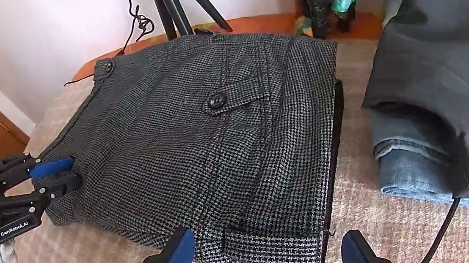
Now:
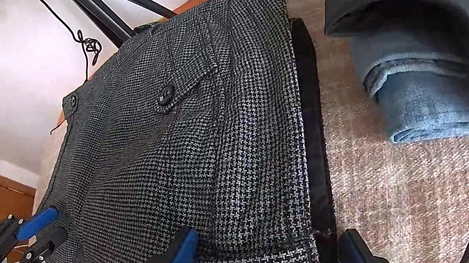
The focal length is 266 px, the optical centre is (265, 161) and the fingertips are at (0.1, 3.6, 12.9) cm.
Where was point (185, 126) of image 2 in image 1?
[236, 134]
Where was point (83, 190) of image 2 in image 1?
[109, 152]
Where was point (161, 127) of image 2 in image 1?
[209, 126]
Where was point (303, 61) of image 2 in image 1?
[336, 115]
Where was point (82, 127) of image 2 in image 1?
[117, 95]
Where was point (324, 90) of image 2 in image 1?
[342, 142]
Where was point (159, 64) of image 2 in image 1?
[214, 71]
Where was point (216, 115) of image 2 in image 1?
[264, 135]
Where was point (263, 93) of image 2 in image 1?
[304, 130]
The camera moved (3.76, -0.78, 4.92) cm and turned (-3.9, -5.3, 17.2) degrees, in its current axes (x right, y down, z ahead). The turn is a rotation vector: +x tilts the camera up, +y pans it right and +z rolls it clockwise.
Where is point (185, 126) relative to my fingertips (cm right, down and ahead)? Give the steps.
Match in image 1: (236, 134)
Lens distortion: small
Corrected for the turn = (236, 134) rotated by (3.9, 5.3, -17.2) degrees = (251, 122)
Disparity in x = 251 − 185 = 66 px
Pixels from centre = 251 − 265 = -14 px
Depth = (focal length × move right − pixels from centre × move ahead) ÷ disparity = (266 × 3.76 − (-14) × 4.92) ÷ 66 = (1000.16 − (-68.88)) ÷ 66 = 1069.04 ÷ 66 = 16.2 cm
Right of the camera ≈ -5.1 cm
Down from the camera ≈ -2.3 cm
From the fingertips = (right, down, depth) − fingertips = (-5.1, -2.3, 16.2) − (0.1, 3.6, 12.9) = (-5.2, -5.9, 3.3) cm
Would the fingertips close on that exact spot? no
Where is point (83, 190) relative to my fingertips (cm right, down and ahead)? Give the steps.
Match in image 1: (109, 152)
Lens distortion: too large to triangulate
Estimated depth ≈ 20.6 cm
Right of the camera ≈ -17.2 cm
Down from the camera ≈ 2.7 cm
From the fingertips = (right, down, depth) − fingertips = (-17.2, 2.7, 20.6) − (0.1, 3.6, 12.9) = (-17.3, -0.9, 7.7) cm
Would the fingertips close on that exact spot? no
